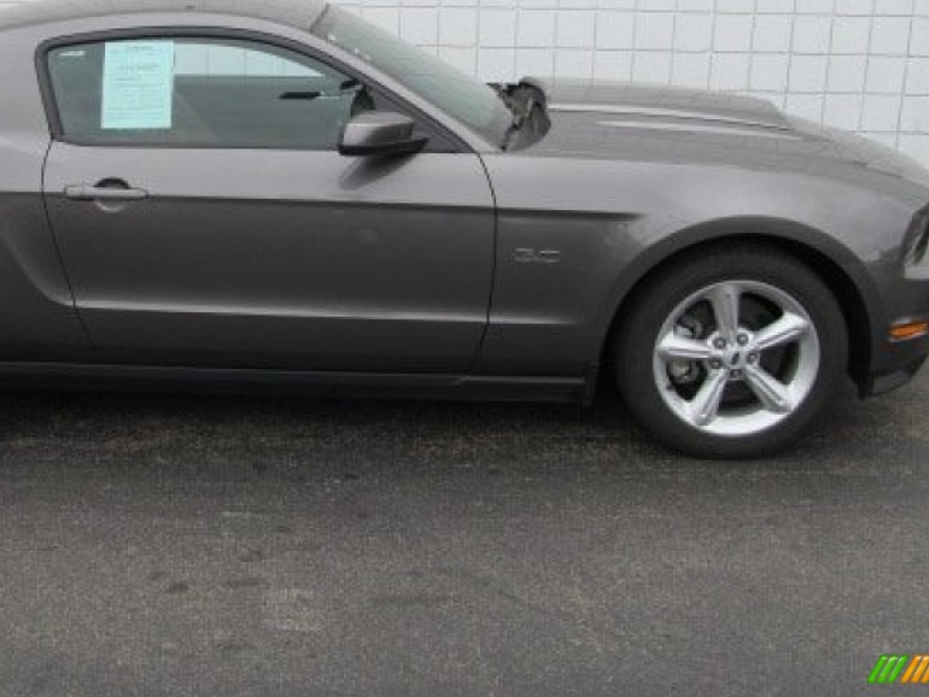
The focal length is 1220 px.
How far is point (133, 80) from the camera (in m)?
3.984
